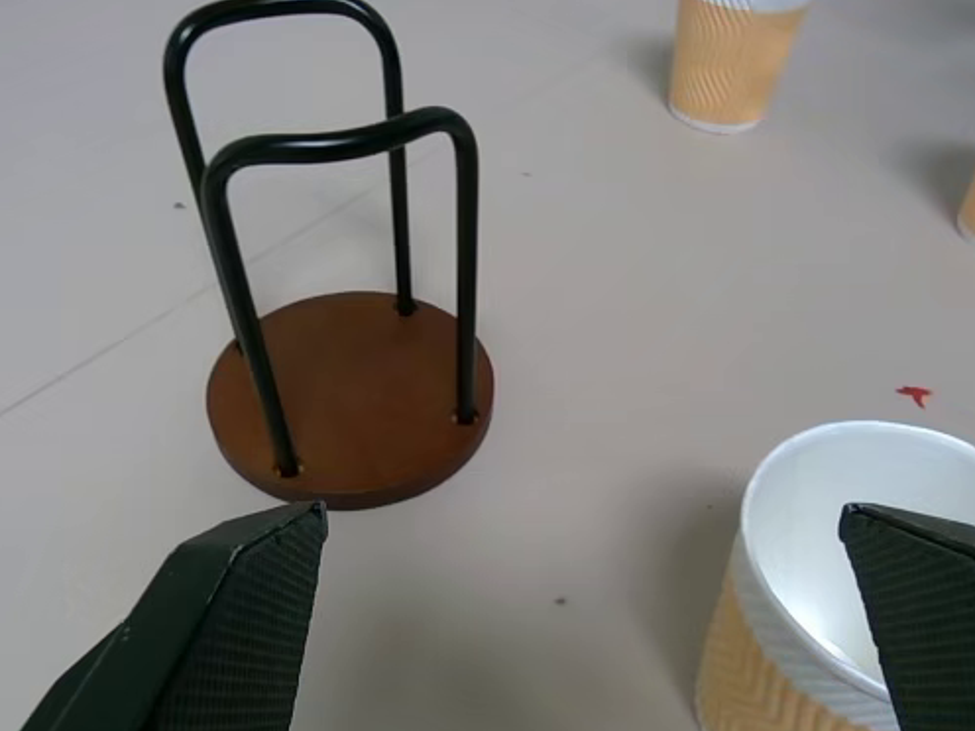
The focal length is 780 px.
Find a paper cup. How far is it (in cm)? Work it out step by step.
Pixel: (734, 38)
Edges: (675, 54), (783, 65)
Size in the image = sqrt((783 - 675)^2 + (65 - 54)^2) = 109 px
Real size ≈ 5.7 cm
Distance from the camera = focal length * real size / size in the image = 780 * 5.7 / 109 = 40.8 cm
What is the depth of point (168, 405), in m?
0.297
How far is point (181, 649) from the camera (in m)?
0.063
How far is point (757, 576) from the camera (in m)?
0.164
